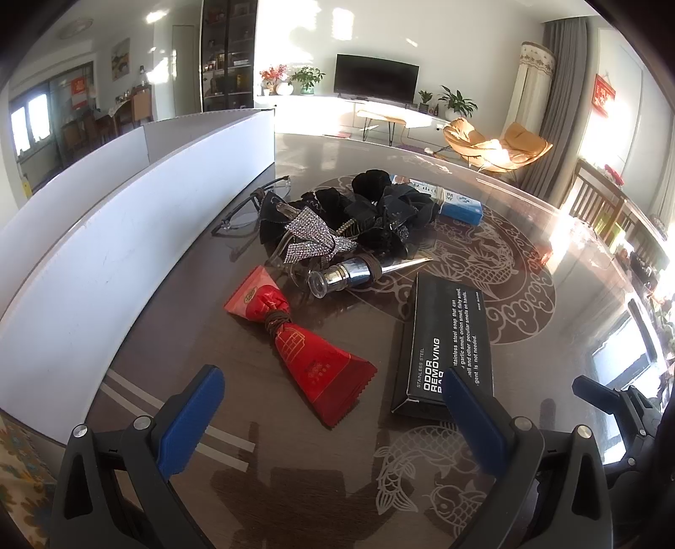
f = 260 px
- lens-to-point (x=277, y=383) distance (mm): 160
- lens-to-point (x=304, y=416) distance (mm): 147
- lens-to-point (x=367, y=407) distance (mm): 153
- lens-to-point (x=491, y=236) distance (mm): 313
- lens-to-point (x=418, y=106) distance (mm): 2192
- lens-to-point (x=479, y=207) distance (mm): 311
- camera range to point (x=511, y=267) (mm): 271
